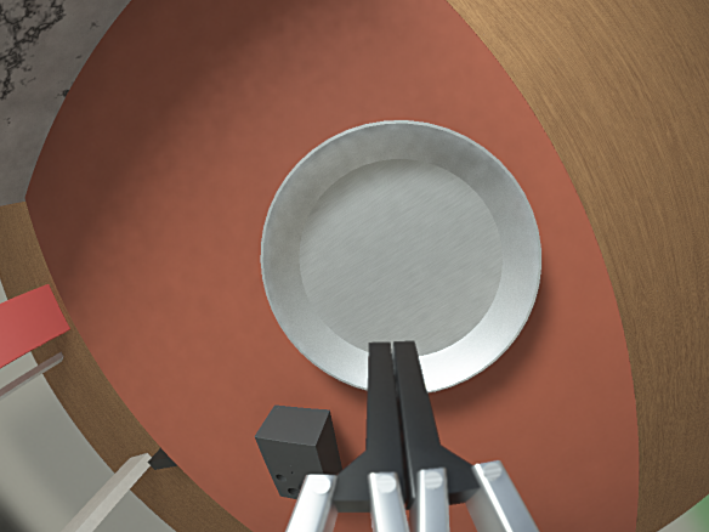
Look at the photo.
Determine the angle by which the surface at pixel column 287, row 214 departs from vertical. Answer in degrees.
about 50°
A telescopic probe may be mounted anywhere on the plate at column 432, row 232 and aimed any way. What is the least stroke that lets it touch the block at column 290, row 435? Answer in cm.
about 7 centimetres
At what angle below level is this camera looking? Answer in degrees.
about 72°
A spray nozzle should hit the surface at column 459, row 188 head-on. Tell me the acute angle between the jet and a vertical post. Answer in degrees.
about 0°
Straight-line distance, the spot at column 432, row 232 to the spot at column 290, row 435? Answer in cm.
about 26 centimetres
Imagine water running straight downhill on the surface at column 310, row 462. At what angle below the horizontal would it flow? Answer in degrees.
about 0°
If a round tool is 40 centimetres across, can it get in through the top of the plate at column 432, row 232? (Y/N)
N
